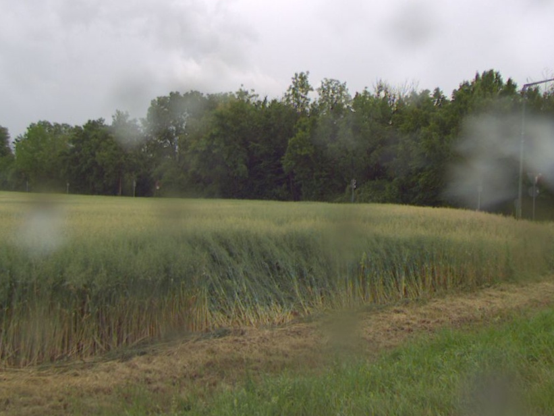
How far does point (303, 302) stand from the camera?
956 centimetres

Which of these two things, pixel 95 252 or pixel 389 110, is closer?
pixel 95 252

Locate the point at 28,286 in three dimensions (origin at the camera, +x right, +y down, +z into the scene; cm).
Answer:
(-244, 75, 635)

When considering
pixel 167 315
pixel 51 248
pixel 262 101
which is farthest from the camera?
pixel 262 101

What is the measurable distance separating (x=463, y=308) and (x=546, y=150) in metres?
50.6

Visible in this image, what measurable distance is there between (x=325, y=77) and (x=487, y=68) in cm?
2063

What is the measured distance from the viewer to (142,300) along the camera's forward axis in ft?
24.1

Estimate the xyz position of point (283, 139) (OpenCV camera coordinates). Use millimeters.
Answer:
(617, -7594, 77682)

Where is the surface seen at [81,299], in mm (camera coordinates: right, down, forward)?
(-2068, 933, 6925)

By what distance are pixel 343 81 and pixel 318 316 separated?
6765 centimetres

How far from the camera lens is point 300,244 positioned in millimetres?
11352

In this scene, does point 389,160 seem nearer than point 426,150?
No

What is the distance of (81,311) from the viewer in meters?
6.90

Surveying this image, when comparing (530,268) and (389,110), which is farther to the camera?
(389,110)

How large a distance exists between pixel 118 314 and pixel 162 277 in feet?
3.11

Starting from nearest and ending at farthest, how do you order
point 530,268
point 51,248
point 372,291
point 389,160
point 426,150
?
point 51,248 → point 372,291 → point 530,268 → point 426,150 → point 389,160

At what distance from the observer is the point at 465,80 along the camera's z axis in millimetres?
63847

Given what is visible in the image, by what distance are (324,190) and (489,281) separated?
5928 centimetres

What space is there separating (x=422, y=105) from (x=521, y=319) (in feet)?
207

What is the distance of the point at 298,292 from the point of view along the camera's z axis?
976cm

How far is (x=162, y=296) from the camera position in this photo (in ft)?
24.3

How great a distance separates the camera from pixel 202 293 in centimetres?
824

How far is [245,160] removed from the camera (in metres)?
77.7
